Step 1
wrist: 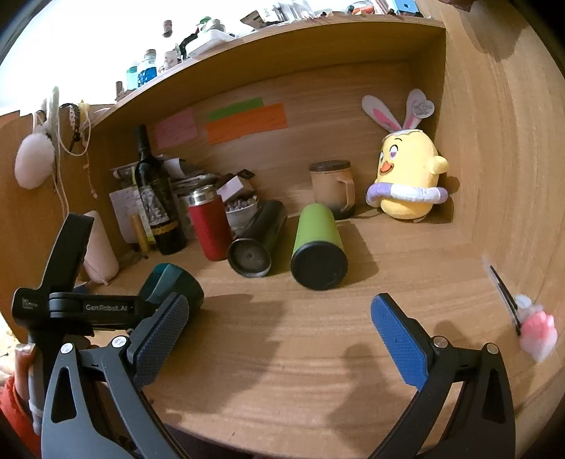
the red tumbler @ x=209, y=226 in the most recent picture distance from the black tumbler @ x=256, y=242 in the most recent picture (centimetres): 10.9
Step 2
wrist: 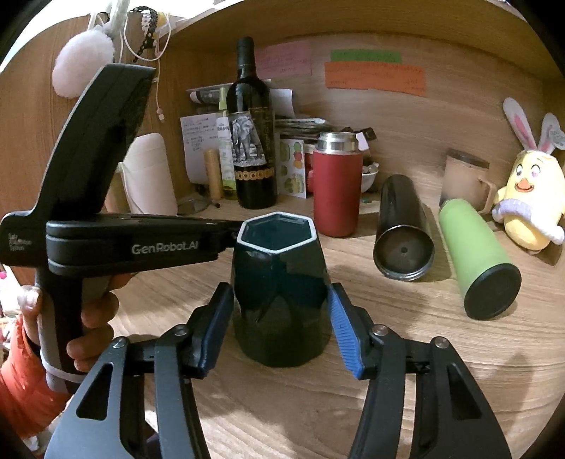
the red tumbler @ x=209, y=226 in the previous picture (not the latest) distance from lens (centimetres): 35.4
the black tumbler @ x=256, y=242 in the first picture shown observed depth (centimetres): 29.3
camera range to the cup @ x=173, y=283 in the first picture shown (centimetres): 21.6
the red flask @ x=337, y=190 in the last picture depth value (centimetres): 24.1
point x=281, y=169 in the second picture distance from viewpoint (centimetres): 39.5
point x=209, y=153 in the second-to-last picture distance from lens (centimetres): 53.4
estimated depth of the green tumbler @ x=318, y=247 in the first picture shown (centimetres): 23.3
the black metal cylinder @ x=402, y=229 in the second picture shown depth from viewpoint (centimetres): 17.7
